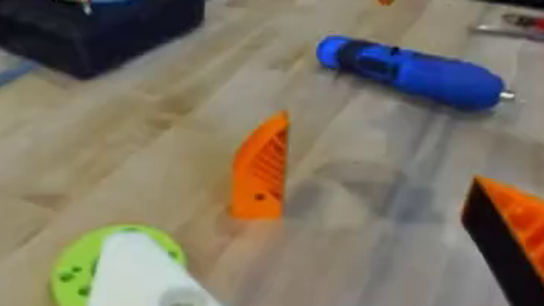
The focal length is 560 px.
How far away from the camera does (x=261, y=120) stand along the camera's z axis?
57.7cm

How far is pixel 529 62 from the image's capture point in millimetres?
722

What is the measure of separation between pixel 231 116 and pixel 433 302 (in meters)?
0.284

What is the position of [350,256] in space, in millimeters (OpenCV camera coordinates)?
(58, 76, 420)

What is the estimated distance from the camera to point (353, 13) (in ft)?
2.792

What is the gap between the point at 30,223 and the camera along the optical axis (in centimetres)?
42.7

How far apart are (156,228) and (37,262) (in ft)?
0.296

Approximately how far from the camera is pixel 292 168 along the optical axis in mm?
509

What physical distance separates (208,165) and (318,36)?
0.337 meters

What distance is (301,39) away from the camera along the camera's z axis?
2.493 ft

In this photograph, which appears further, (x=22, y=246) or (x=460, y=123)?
(x=460, y=123)

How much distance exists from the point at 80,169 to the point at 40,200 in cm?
5.0

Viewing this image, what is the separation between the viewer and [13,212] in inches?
17.17

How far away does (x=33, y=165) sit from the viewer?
1.616 feet

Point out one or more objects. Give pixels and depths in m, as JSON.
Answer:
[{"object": "wedge", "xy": [261, 168], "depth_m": 0.423}, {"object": "blue screwdriver", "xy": [413, 71], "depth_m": 0.611}]

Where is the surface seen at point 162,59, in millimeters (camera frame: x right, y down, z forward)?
(-137, -117, 692)

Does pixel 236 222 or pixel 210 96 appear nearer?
pixel 236 222

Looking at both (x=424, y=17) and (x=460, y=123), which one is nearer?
(x=460, y=123)
